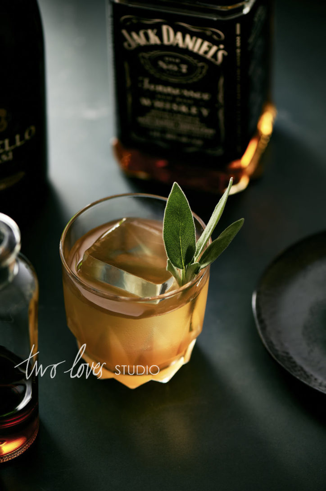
Query: open gripper how much for the glass rim at (121, 297)?
Result: about 3.2 inches
Query: How much length does the green leaf garnish at (187, 238) have?
Result: about 2.5 inches
Query: Quick check: width of the sage leaf at (178, 229)?
Result: about 0.7 inches
Query: check: width of the large ice cube < 4 inches? Answer yes or no.
Result: yes
Query: Would the whiskey cocktail go between two walls 8 inches apart? Answer yes or no.
Result: yes
Query: What length does the sage leaf at (178, 229) have?
Result: about 1.9 inches
Query: How far is the sage leaf at (178, 229) from where the picture was taken?
Result: about 23.1 inches
